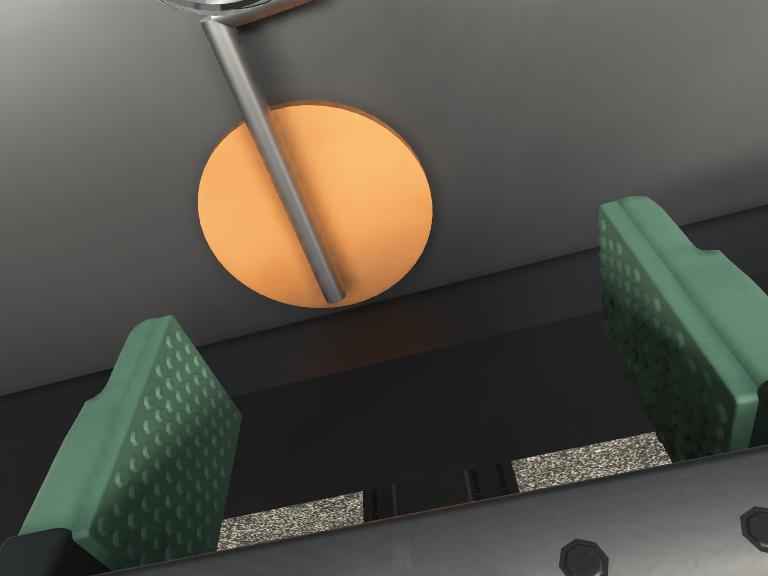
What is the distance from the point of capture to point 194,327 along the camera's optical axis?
0.27 m

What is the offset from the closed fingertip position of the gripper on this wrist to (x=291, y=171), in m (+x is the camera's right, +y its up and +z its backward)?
(-0.038, 0.052, -0.078)

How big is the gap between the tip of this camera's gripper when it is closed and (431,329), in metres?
0.11

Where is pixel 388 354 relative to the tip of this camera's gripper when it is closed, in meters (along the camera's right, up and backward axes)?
(-0.001, -0.020, -0.107)

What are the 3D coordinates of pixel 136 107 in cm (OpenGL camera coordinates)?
(-9.1, 6.6, -20.5)

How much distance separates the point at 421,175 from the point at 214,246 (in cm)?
9.2

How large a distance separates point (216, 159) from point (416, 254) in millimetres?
91

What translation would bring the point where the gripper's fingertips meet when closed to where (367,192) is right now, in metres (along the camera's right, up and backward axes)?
(-0.010, 0.047, -0.093)

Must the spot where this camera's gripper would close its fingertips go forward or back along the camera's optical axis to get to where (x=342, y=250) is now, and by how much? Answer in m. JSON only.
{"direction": "forward", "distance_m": 0.110}

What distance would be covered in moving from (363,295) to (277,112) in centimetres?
9.1

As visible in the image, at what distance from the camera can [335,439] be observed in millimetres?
267

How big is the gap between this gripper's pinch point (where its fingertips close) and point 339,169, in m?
0.10

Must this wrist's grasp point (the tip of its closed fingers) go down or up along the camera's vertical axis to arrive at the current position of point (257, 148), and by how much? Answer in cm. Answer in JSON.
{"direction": "up", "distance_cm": 5.9}

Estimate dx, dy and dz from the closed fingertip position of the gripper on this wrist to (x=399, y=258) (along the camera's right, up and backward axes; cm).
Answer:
(0.4, 2.1, -11.4)

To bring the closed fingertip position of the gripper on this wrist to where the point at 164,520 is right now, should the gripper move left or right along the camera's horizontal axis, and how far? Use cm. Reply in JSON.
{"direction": "left", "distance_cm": 4.4}

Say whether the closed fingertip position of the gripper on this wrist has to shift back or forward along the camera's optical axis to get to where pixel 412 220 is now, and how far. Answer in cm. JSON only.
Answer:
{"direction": "forward", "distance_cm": 10.2}

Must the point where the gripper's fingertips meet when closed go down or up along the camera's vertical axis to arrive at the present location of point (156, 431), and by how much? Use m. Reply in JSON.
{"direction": "down", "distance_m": 0.020}

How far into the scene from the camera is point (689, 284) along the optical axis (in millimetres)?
89

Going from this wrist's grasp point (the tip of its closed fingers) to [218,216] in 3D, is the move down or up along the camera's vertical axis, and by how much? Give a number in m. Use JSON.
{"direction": "up", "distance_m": 0.037}

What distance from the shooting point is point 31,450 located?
26.1cm
